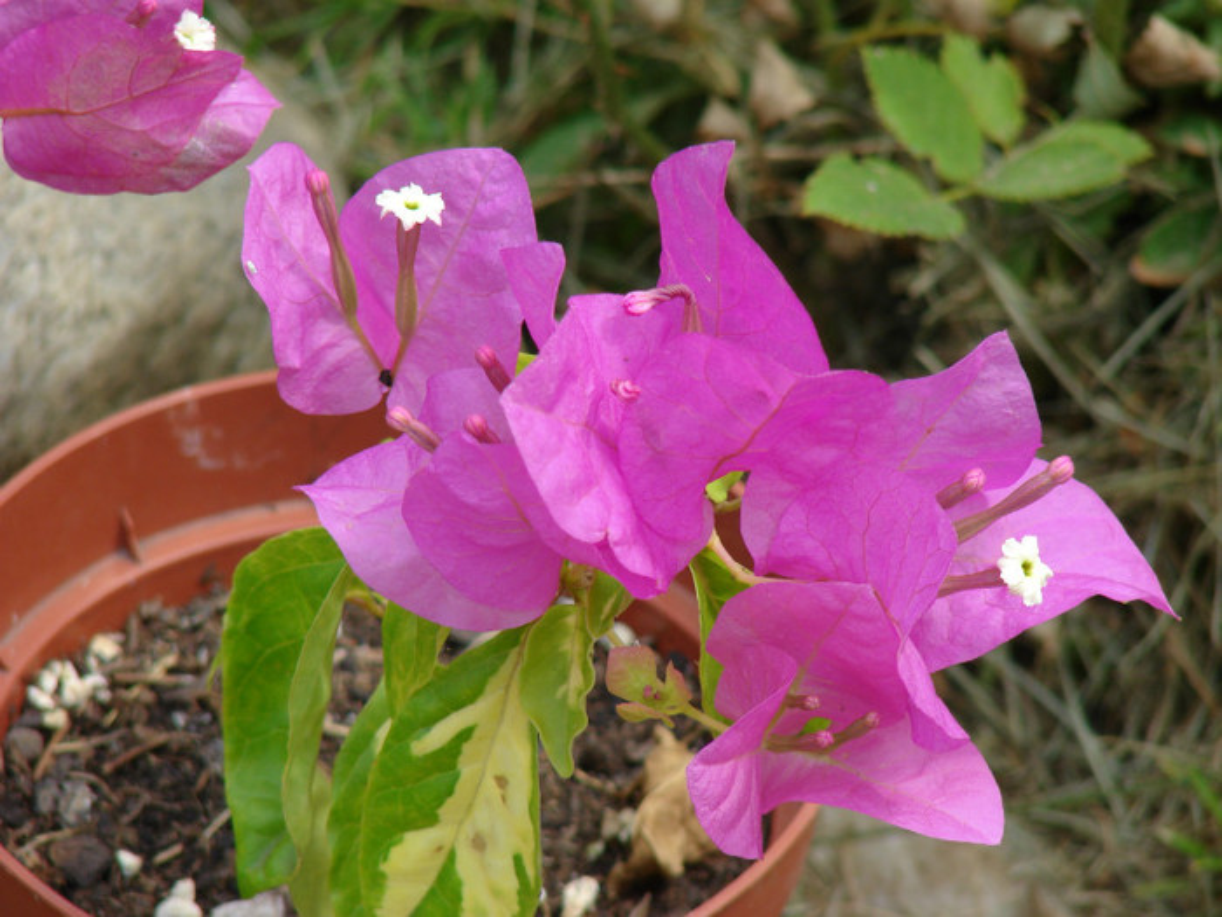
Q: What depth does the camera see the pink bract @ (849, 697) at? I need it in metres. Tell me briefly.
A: It's roughly 0.287m from the lens.
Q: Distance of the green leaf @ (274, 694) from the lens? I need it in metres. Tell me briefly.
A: The green leaf @ (274, 694) sits about 0.328m away.
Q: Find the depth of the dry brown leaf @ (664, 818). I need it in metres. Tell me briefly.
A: I'd estimate 0.369m.
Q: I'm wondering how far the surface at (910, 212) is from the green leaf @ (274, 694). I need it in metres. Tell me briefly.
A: My estimate is 0.218m.
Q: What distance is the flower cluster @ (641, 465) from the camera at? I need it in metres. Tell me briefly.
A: It's roughly 0.268m from the lens.
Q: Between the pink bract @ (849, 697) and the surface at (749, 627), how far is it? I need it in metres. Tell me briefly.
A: Estimated: 0.018m.
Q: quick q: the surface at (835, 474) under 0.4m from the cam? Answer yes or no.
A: yes
